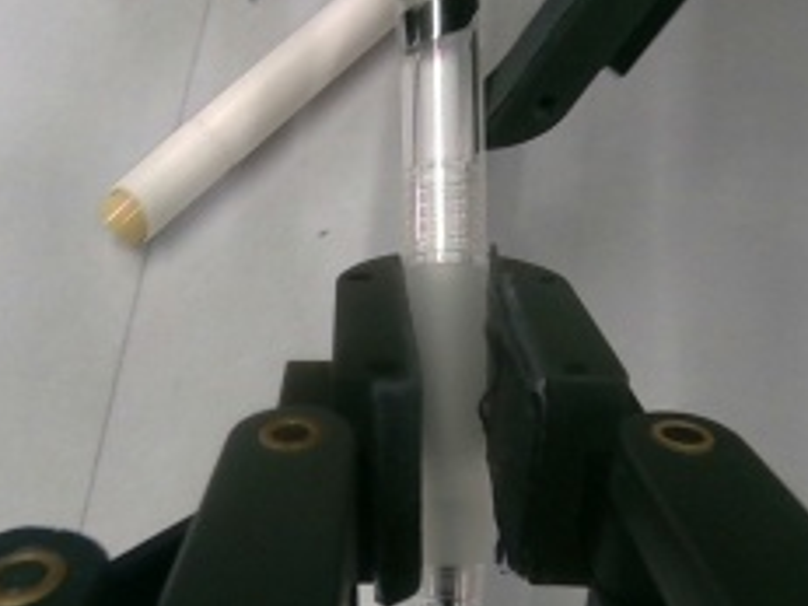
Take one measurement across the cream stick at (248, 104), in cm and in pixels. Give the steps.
Actual size ≈ 1.2 cm
Edges: (232, 85), (271, 131)
Apparent size = sqrt((271 - 232)^2 + (131 - 85)^2) = 60 px
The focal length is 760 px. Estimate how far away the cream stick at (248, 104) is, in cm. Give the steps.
Depth = focal length * actual size / apparent size = 760 * 1.2 / 60 = 15.2 cm
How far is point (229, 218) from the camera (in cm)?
16.4
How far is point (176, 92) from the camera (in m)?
0.170
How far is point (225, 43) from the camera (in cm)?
17.3
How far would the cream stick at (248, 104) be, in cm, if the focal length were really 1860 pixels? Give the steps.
Depth = focal length * actual size / apparent size = 1860 * 1.2 / 60 = 37.2 cm
